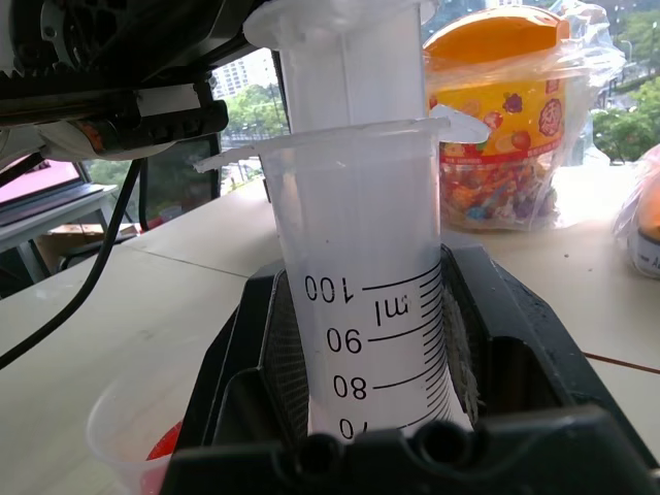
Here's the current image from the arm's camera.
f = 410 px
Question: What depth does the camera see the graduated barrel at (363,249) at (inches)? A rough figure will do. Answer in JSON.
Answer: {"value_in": 3}

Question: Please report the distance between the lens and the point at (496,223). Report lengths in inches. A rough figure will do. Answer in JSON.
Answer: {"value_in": 18}

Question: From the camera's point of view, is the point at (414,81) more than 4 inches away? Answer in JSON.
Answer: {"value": false}

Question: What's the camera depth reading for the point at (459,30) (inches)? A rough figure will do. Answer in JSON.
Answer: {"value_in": 17}

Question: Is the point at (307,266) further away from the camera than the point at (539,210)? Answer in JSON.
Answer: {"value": false}

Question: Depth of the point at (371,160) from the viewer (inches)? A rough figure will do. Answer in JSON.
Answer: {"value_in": 3}

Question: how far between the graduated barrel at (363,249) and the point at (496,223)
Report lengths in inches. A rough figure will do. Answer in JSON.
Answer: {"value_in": 16}

